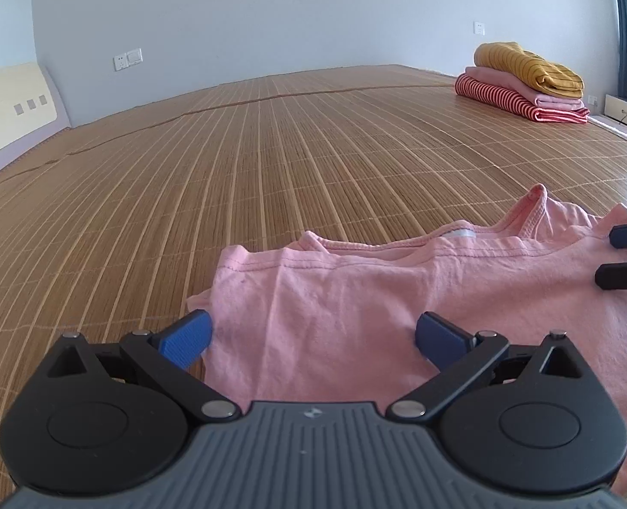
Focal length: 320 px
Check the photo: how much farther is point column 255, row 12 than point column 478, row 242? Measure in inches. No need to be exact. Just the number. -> 44
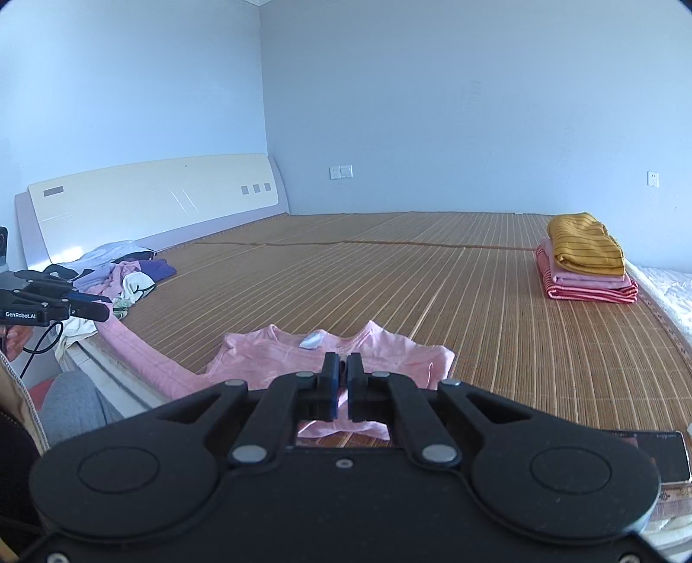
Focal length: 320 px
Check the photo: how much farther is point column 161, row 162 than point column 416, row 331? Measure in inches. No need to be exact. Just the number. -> 40
